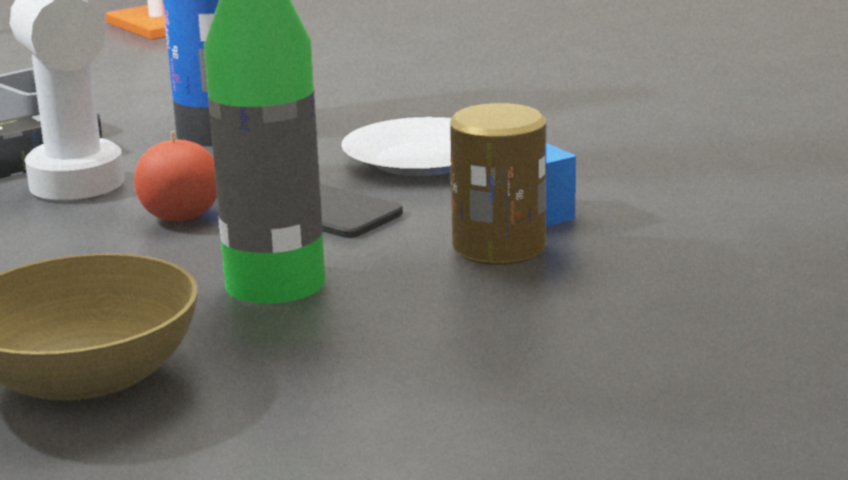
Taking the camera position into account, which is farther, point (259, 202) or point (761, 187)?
point (761, 187)

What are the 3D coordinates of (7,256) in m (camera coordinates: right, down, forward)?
(-0.335, 0.013, 1.146)

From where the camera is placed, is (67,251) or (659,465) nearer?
(659,465)

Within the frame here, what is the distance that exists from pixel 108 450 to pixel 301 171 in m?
0.262

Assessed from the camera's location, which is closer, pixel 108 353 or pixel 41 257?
pixel 108 353

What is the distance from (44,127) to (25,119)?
0.108m

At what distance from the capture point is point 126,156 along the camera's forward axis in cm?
137.4

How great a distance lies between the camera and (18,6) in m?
1.237

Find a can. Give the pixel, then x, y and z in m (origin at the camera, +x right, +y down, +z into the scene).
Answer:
[498, 183], at (0.056, -0.042, 1.070)

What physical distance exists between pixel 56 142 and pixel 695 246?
1.839ft

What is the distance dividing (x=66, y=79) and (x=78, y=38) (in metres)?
0.040

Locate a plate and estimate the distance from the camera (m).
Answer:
(403, 146), 1.365 m

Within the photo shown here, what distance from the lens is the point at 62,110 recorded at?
124.2 centimetres

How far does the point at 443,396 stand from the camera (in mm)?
905

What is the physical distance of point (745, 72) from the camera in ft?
5.203

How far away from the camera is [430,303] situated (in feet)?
3.404

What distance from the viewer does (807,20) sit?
1801mm

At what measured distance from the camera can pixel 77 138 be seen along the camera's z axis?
4.117 feet

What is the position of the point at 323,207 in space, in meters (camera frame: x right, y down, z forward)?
(-0.085, -0.027, 1.205)
